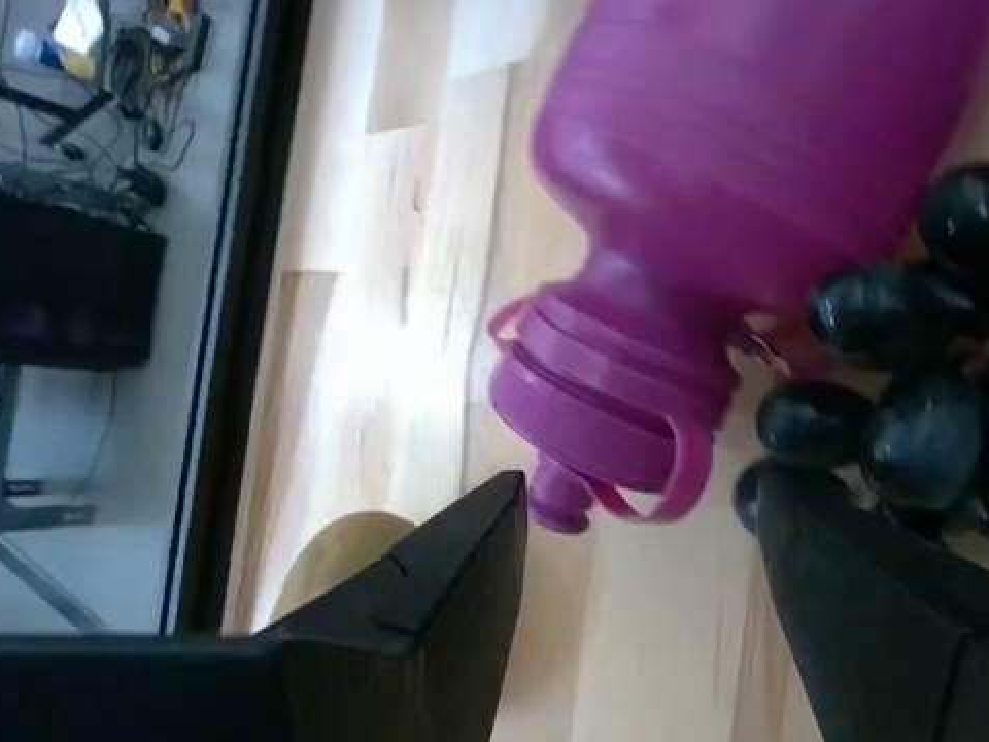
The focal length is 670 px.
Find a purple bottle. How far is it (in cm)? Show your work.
Position in the image: (744, 227)
Edges: (533, 131), (817, 281)
Span in pixels = sqrt((817 - 533)**2 + (281 - 131)**2) = 321 px
Actual span ~ 5.4 cm
Depth = focal length * actual span / span in pixels = 670 * 5.4 / 321 = 11.3 cm
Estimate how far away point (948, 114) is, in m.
0.107
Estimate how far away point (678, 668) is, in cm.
16.4
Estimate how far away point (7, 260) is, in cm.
202.0
